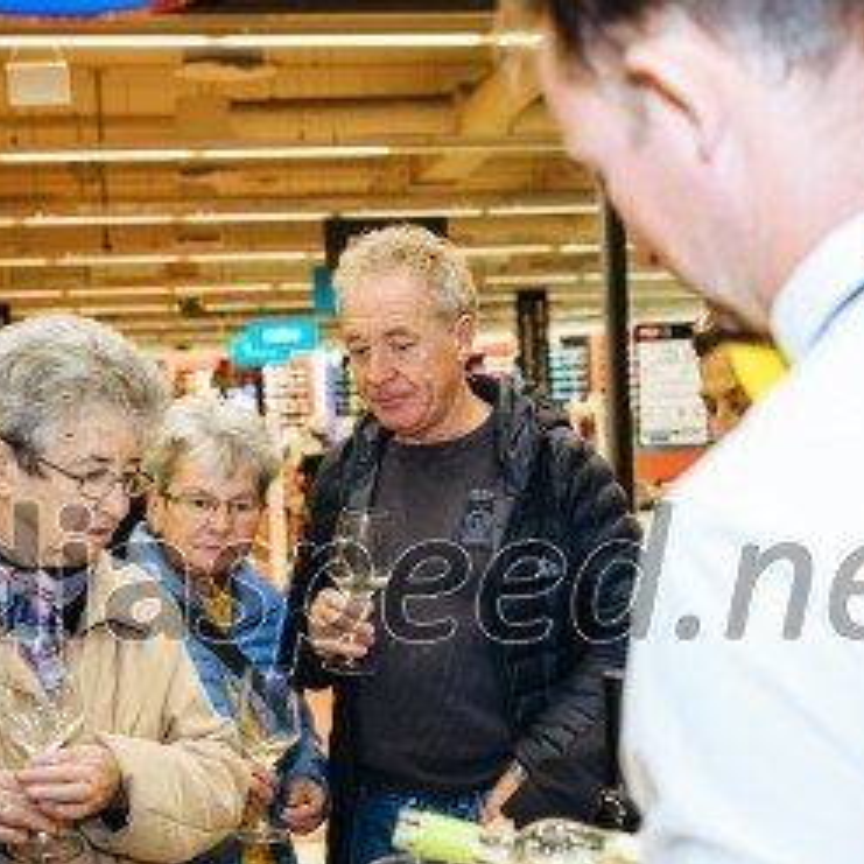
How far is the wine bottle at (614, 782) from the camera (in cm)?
219.0
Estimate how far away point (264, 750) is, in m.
2.619
